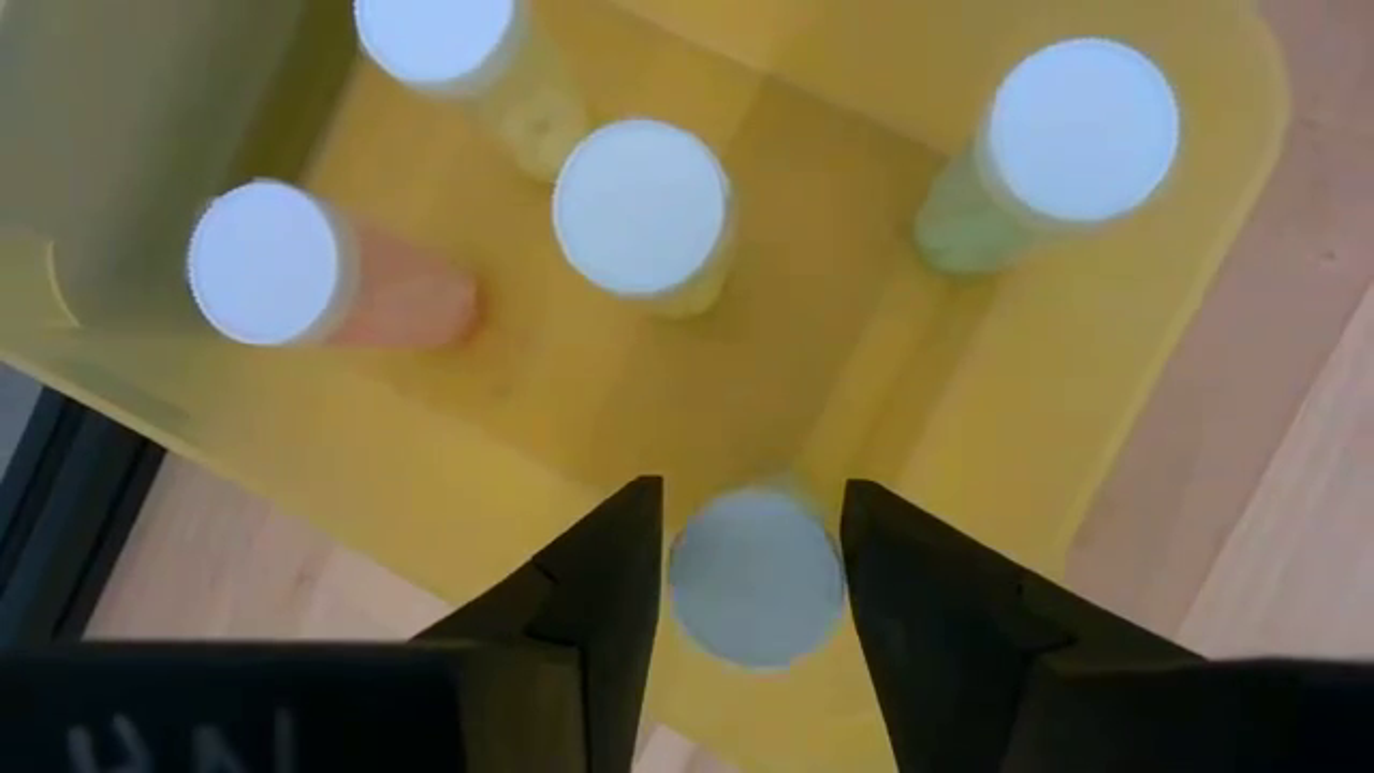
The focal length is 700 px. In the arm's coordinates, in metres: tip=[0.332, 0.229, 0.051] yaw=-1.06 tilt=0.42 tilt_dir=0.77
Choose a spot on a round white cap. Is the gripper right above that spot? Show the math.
Round white cap: pixel (756, 572)
Spot straight below the gripper: (757, 514)
Offset right in the image: about 0.001 m
Offset up in the image: about -0.007 m
Image right, in the arm's axes = (cos(yaw), sin(yaw)) = (cos(-1.06), sin(-1.06)) = (0.489, -0.872)
Image up, in the arm's axes = (-sin(yaw), cos(yaw)) = (0.872, 0.489)
Move = offset right * image right + offset up * image up = 0.001 * (0.489, -0.872) + (-0.007) * (0.872, 0.489) = (-0.006, -0.004) m
Target = tip + move = (0.332, 0.229) + (-0.006, -0.004) = (0.326, 0.225) m
Length of the move = sqrt((-0.006)^2 + (-0.004)^2) = 0.007 m
Lined up (within 0.02 m)? 0.007 < 0.02, so yes
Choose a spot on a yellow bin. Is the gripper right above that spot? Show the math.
Yellow bin: pixel (870, 368)
Spot straight below the gripper: (757, 514)
Offset right in the image: about 0.025 m
Offset up in the image: about 0.027 m
Image right, in the arm's axes = (cos(yaw), sin(yaw)) = (cos(-1.06), sin(-1.06)) = (0.489, -0.872)
Image up, in the arm's axes = (-sin(yaw), cos(yaw)) = (0.872, 0.489)
Move = offset right * image right + offset up * image up = 0.025 * (0.489, -0.872) + 0.027 * (0.872, 0.489) = (0.036, -0.009) m
Target = tip + move = (0.332, 0.229) + (0.036, -0.009) = (0.368, 0.220) m
Length of the move = sqrt(0.036^2 + (-0.009)^2) = 0.037 m
Lined up (within 0.02 m)? 0.037 >= 0.02, so no
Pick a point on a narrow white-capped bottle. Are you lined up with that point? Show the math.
Narrow white-capped bottle: pixel (464, 50)
Spot straight below the gripper: (757, 514)
Offset right in the image: about -0.043 m
Offset up in the image: about 0.071 m
Image right, in the arm's axes = (cos(yaw), sin(yaw)) = (cos(-1.06), sin(-1.06)) = (0.489, -0.872)
Image up, in the arm's axes = (-sin(yaw), cos(yaw)) = (0.872, 0.489)
Move = offset right * image right + offset up * image up = -0.043 * (0.489, -0.872) + 0.071 * (0.872, 0.489) = (0.041, 0.072) m
Target = tip + move = (0.332, 0.229) + (0.041, 0.072) = (0.373, 0.301) m
Length of the move = sqrt(0.041^2 + 0.072^2) = 0.083 m
Lined up (within 0.02 m)? 0.083 >= 0.02, so no
